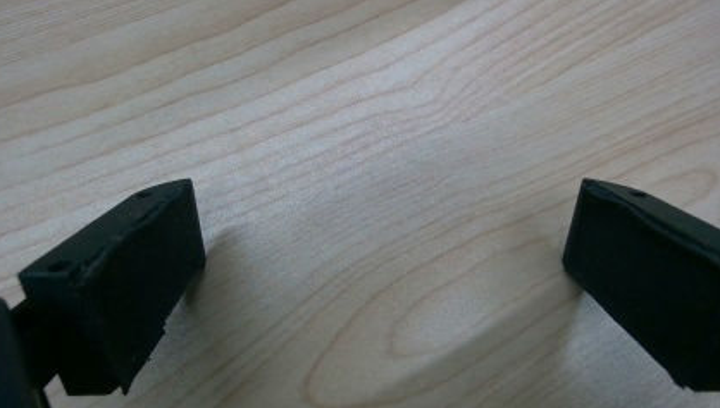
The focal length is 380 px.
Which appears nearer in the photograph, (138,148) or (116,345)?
(116,345)

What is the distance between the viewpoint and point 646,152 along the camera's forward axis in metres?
0.112

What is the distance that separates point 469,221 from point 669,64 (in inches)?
3.67

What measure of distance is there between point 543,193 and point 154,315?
0.101 m

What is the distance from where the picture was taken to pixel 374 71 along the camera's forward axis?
121 mm

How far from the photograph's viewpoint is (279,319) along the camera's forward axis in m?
0.092

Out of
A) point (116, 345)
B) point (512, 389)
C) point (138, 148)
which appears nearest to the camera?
point (116, 345)

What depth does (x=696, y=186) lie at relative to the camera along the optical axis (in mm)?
108

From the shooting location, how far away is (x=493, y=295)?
9.6cm

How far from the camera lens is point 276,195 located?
0.343 ft

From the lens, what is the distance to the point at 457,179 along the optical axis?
4.24 inches

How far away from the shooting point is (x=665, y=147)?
113 mm

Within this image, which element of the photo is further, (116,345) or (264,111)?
(264,111)

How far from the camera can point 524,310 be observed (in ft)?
0.310

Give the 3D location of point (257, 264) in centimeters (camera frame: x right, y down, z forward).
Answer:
(-2.7, 1.6, 9.7)

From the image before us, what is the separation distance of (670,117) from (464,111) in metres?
0.066

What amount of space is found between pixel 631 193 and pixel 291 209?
79 millimetres

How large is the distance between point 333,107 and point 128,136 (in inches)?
2.42

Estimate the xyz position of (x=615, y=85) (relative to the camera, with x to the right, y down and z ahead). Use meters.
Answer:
(0.084, -0.039, 0.122)

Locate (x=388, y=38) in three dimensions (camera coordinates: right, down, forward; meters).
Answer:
(0.010, -0.056, 0.126)

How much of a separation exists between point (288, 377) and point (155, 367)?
3.2 cm

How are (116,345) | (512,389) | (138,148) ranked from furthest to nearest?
(138,148), (512,389), (116,345)
